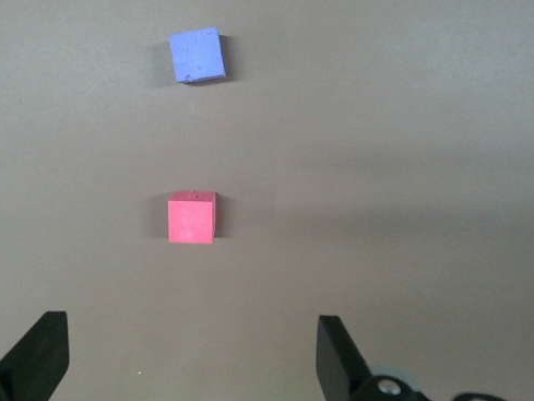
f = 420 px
axial distance tip to the purple cube near (198,59)	0.389 m
lateral correction for the pinkish-red block	left
Fingers up or down in cam image for the purple cube near (198,59)	up
